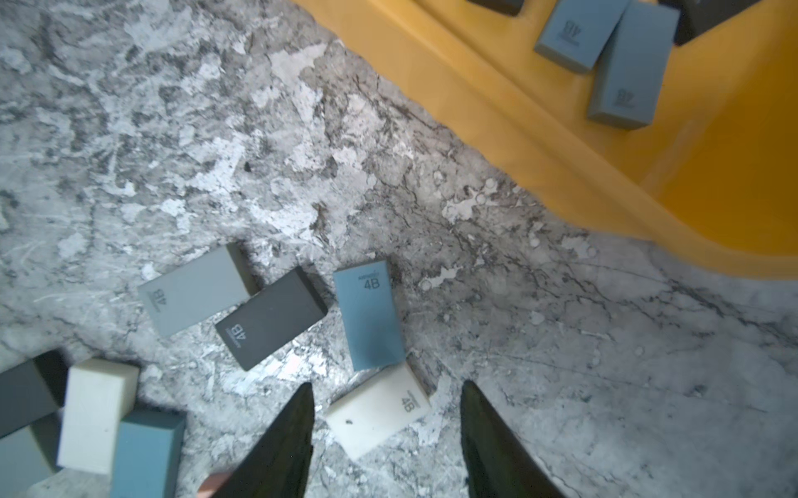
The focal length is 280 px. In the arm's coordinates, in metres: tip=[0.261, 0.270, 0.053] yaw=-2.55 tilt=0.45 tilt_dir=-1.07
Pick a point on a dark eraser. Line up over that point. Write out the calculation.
Dark eraser: at (286, 306)
Going straight down, the gripper lands at: (388, 359)
Gap right in the image ~ -0.046 m
Gap up in the image ~ 0.023 m
Image right, in the arm's axes = (cos(yaw), sin(yaw)) = (cos(-2.55), sin(-2.55)) = (-0.830, -0.558)
Image up, in the arm's axes = (-sin(yaw), cos(yaw)) = (0.558, -0.830)
Move = gap right * image right + gap up * image up = -0.046 * (-0.830, -0.558) + 0.023 * (0.558, -0.830) = (0.051, 0.007) m
Target = tip + move = (0.261, 0.270) + (0.051, 0.007) = (0.312, 0.277) m
Length of the move = sqrt(0.051**2 + 0.007**2) = 0.051 m
Lined up to begin with (within 0.02 m)? 0.051 >= 0.02, so no
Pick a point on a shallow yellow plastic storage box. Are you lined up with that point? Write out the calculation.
Shallow yellow plastic storage box: at (691, 182)
Going straight down, the gripper lands at: (388, 359)
Gap right in the image ~ 0.131 m
Gap up in the image ~ 0.076 m
Image right, in the arm's axes = (cos(yaw), sin(yaw)) = (cos(-2.55), sin(-2.55)) = (-0.830, -0.558)
Image up, in the arm's axes = (-sin(yaw), cos(yaw)) = (0.558, -0.830)
Move = gap right * image right + gap up * image up = 0.131 * (-0.830, -0.558) + 0.076 * (0.558, -0.830) = (-0.066, -0.136) m
Target = tip + move = (0.261, 0.270) + (-0.066, -0.136) = (0.195, 0.134) m
Length of the move = sqrt((-0.066)**2 + (-0.136)**2) = 0.151 m
Lined up (within 0.02 m)? 0.151 >= 0.02, so no
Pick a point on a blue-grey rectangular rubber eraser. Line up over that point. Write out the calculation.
Blue-grey rectangular rubber eraser: at (364, 293)
Going straight down, the gripper lands at: (388, 359)
Gap right in the image ~ -0.011 m
Gap up in the image ~ 0.029 m
Image right, in the arm's axes = (cos(yaw), sin(yaw)) = (cos(-2.55), sin(-2.55)) = (-0.830, -0.558)
Image up, in the arm's axes = (-sin(yaw), cos(yaw)) = (0.558, -0.830)
Move = gap right * image right + gap up * image up = -0.011 * (-0.830, -0.558) + 0.029 * (0.558, -0.830) = (0.025, -0.018) m
Target = tip + move = (0.261, 0.270) + (0.025, -0.018) = (0.286, 0.252) m
Length of the move = sqrt(0.025**2 + (-0.018)**2) = 0.031 m
Lined up to begin with (within 0.02 m)? 0.031 >= 0.02, so no
